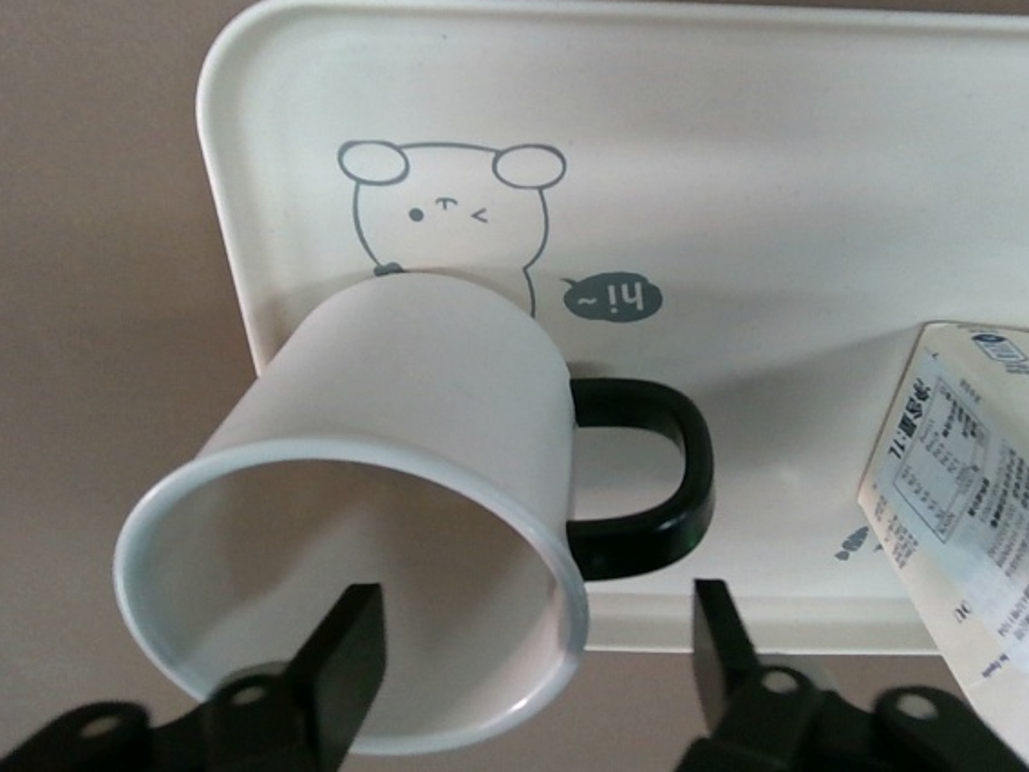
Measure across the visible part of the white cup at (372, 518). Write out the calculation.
Physical size ≈ 9.3 cm
Opposite edges: (242, 400), (560, 689)
Apparent size = sqrt((560 - 242)^2 + (689 - 400)^2) = 430 px
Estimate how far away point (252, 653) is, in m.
0.167
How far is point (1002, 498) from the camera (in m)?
0.174
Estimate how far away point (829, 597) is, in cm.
26.6
